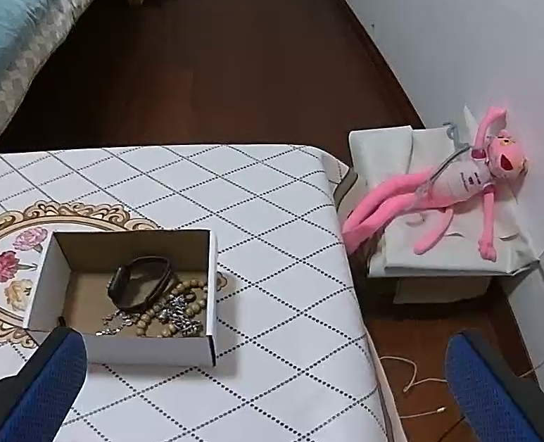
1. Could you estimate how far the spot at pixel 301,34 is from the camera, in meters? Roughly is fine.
Approximately 1.87 m.
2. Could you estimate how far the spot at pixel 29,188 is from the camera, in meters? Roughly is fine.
Approximately 0.56 m.
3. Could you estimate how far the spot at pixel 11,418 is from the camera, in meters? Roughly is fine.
Approximately 0.07 m.
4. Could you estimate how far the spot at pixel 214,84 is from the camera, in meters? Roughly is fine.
Approximately 1.55 m.
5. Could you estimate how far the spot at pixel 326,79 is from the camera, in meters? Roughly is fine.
Approximately 1.61 m.
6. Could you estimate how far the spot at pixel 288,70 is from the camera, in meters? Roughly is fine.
Approximately 1.63 m.
